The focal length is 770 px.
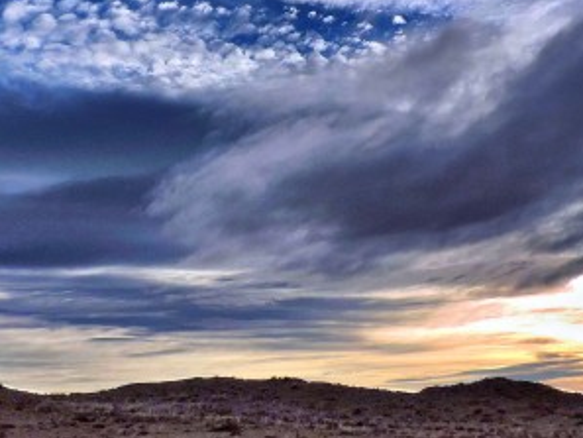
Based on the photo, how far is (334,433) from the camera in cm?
5346

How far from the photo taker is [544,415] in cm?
7895

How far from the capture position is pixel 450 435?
5054 centimetres

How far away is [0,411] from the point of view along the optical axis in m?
66.1

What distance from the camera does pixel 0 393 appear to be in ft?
262

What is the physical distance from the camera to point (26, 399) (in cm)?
7910
